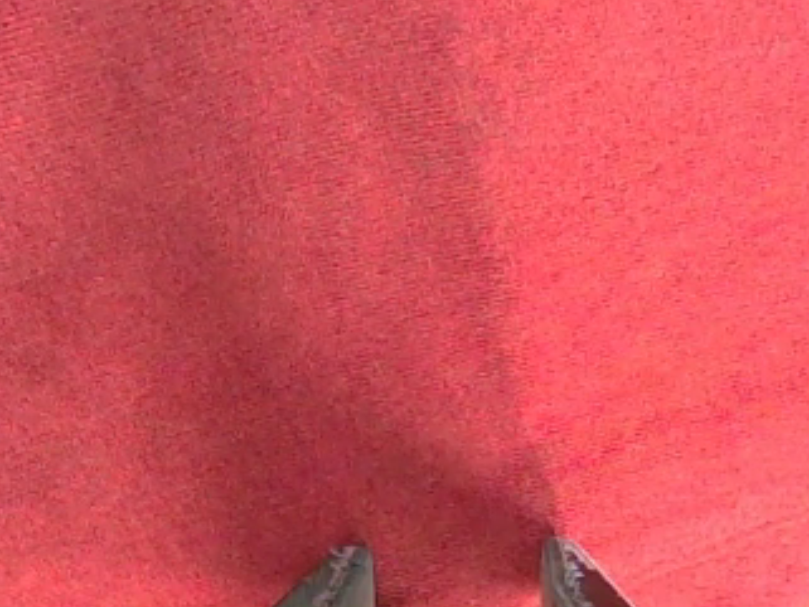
Relative to the jaws, the side-to-side position of the cloth @ (144, 217) is 38 millimeters to the left.
The cloth @ (144, 217) lies ahead of the gripper tips, along the gripper axis, by 17 millimeters.
